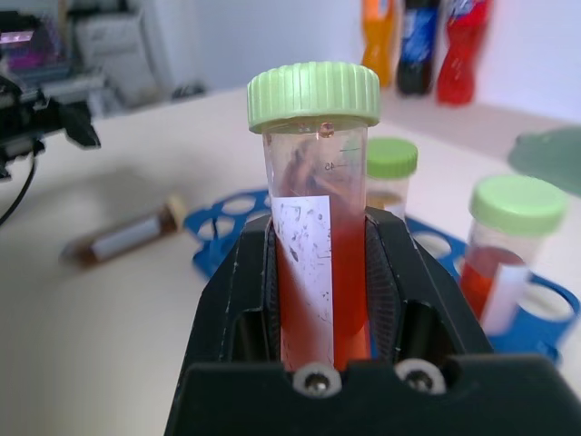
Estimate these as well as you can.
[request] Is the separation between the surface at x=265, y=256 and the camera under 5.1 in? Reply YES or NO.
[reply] YES
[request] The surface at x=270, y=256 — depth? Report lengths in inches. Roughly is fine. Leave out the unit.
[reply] 3
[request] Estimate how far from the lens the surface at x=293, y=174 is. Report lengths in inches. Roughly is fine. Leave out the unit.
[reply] 3
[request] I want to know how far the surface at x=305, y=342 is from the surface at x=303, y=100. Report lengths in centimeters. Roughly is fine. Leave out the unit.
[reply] 6
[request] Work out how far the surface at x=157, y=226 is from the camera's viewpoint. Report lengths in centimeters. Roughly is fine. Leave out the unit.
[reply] 33
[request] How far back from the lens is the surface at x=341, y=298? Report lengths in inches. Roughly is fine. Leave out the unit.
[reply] 3
